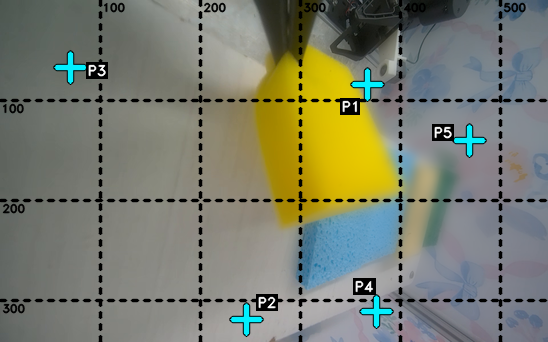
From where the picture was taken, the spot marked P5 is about 57.1 centimetres away.
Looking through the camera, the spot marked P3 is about 7.5 centimetres away.
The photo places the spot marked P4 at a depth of 57.8 centimetres.
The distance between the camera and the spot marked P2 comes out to 14.8 centimetres.
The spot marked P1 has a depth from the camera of 71.5 centimetres.
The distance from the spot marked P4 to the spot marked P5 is 55.7 centimetres.
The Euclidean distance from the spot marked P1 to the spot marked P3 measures 79.0 centimetres.
